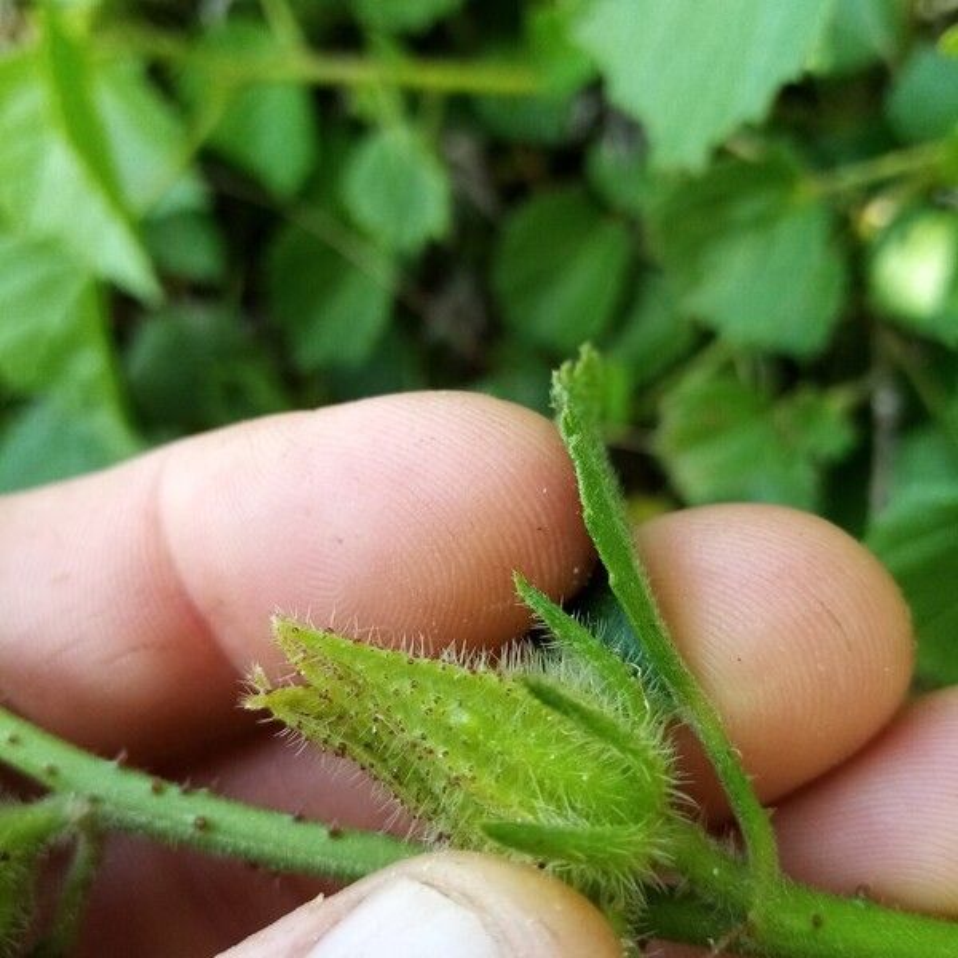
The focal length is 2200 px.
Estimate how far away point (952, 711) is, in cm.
14.7
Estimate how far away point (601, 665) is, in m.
0.123
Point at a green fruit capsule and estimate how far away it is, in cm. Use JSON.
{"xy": [495, 748], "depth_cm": 12.3}
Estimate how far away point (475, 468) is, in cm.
14.5
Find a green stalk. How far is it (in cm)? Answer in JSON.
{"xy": [644, 605], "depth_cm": 12.5}
